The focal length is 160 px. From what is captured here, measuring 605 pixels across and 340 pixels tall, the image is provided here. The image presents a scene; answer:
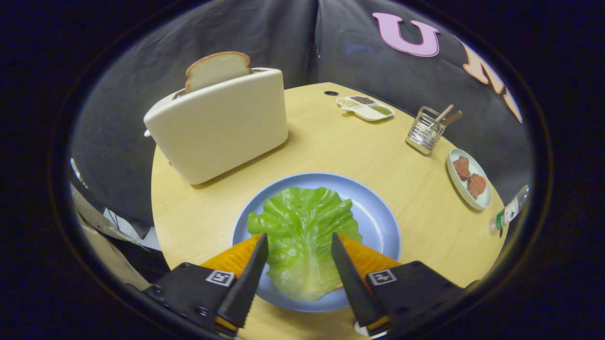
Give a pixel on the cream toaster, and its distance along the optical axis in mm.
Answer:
(219, 127), 183 mm

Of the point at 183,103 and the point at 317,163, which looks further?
the point at 317,163

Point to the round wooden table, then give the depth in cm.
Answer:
(329, 146), 30.8 cm

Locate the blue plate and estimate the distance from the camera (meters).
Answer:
[378, 223], 0.181 meters

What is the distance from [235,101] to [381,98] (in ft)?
2.08

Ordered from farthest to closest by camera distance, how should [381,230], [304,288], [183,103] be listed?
1. [381,230]
2. [183,103]
3. [304,288]

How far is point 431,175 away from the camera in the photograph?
255 mm

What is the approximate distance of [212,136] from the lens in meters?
0.18

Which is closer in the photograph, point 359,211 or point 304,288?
point 304,288

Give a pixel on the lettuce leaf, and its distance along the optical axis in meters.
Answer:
(301,237), 0.136 meters

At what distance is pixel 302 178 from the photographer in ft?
0.71

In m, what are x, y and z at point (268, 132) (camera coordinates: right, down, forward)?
(-0.056, -0.071, 0.247)

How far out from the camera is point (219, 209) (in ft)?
0.68

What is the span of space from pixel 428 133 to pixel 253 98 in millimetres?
357

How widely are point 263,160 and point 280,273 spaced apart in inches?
8.37

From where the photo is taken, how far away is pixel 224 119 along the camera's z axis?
0.18 m

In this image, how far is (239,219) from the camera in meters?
0.17

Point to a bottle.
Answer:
(510, 211)

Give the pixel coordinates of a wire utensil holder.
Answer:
(426, 132)

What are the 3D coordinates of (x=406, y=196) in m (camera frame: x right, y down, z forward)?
(0.181, 0.052, 0.227)

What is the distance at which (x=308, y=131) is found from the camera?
0.34 m

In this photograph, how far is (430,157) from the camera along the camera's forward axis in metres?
0.29

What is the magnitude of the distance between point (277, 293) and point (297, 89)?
0.67 meters
